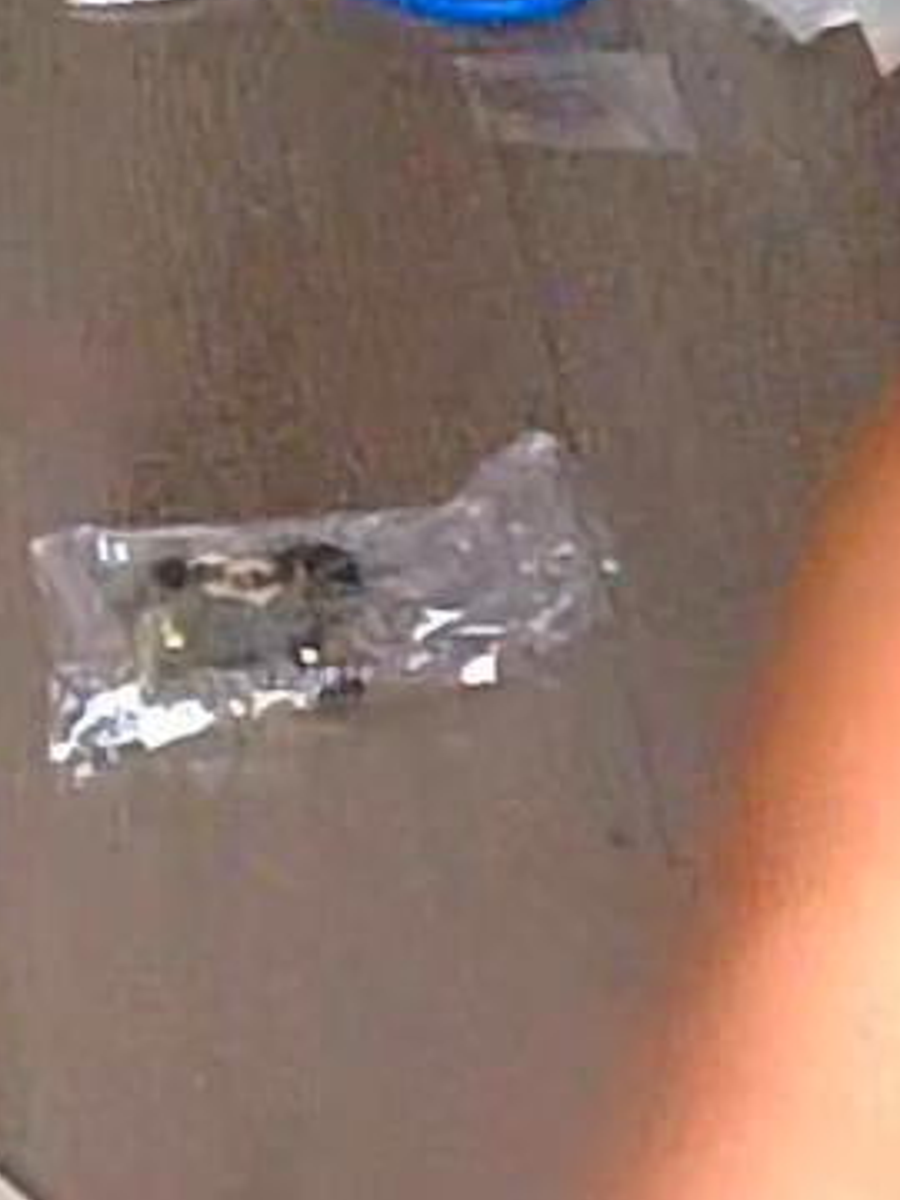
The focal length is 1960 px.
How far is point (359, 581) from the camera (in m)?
0.493
